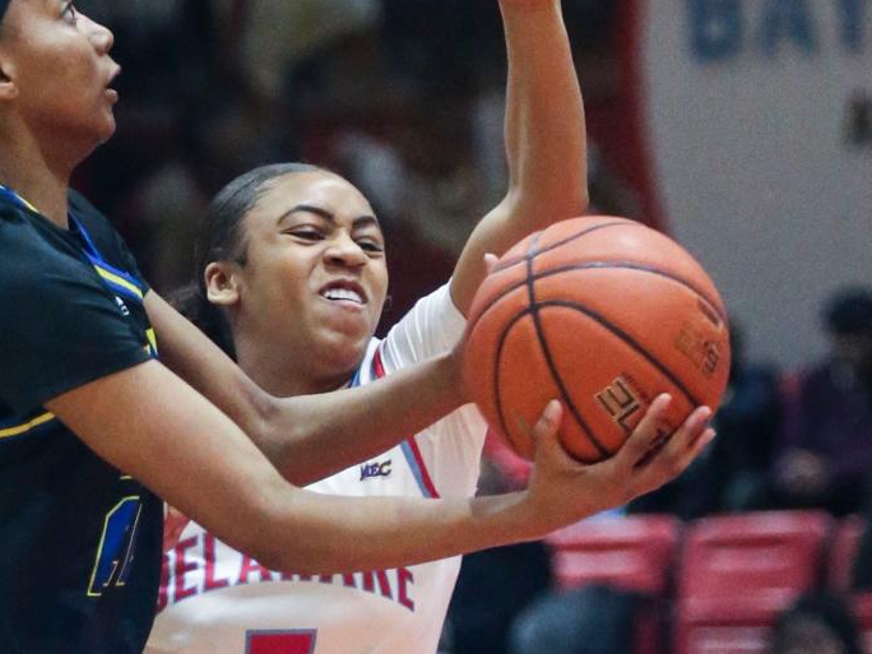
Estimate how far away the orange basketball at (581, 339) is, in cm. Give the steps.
Endpoints: (464, 339), (730, 339)
True size ≈ 31.1 cm
Apparent size = 730 - 464 = 266 px
Focal length ≈ 4260 px
Distance = focal length * true size / apparent size = 4260 * 31.1 / 266 = 498.1 cm
